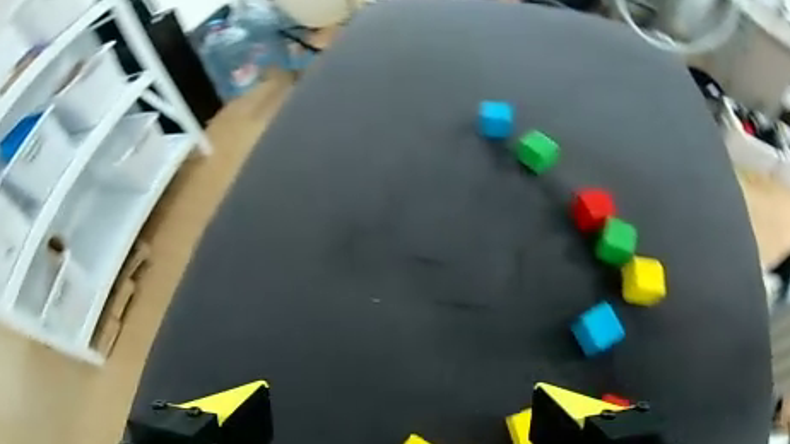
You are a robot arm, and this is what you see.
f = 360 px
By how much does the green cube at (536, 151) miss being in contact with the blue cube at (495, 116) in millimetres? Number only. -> 28
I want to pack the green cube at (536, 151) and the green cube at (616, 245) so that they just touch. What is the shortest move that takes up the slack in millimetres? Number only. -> 95
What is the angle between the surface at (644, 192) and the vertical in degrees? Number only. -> 90
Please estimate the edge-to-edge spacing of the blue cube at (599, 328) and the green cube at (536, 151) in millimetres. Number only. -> 161
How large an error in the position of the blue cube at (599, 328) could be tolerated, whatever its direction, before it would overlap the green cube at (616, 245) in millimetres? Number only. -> 55
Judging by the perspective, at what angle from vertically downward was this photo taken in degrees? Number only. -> 35
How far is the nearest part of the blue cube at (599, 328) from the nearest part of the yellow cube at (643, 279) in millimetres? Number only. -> 33
